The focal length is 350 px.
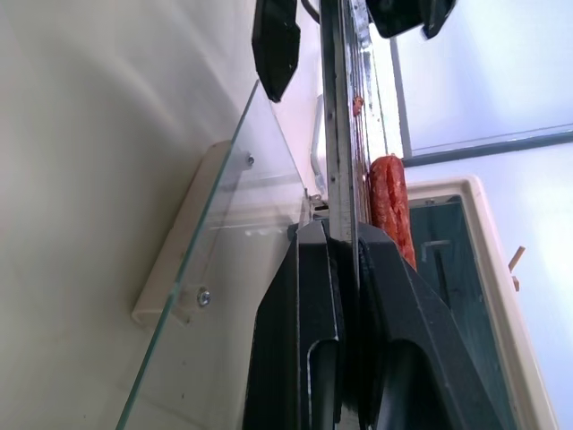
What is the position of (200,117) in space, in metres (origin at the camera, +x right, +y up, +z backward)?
(-0.062, 0.075, -0.272)

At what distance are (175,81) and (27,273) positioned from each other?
0.164 m

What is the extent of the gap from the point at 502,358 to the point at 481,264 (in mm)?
62

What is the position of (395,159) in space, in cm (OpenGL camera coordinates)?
(4.7, 2.3, -14.7)

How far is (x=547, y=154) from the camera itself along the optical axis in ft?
2.910

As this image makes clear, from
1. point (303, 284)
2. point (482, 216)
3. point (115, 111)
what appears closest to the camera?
point (303, 284)

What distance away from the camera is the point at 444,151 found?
3.169 ft

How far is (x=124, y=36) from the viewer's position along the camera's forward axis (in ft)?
0.669

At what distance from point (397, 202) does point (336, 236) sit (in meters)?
0.063

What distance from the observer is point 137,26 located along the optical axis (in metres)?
0.217

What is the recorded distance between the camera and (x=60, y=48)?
0.160 m

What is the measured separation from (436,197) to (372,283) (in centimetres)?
26.5

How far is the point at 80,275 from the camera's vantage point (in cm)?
15.2

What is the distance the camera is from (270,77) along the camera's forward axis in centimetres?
17.3

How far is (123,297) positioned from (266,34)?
0.473ft

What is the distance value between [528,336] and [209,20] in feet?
1.097

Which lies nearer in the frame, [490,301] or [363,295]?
[363,295]

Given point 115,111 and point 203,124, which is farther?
point 203,124

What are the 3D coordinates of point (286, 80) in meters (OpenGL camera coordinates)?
(0.002, 0.069, -0.182)

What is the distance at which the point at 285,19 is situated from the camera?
6.92 inches

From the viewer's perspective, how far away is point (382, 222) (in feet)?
0.407

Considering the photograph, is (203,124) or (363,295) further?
(203,124)

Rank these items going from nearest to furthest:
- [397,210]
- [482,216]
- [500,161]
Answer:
1. [397,210]
2. [482,216]
3. [500,161]
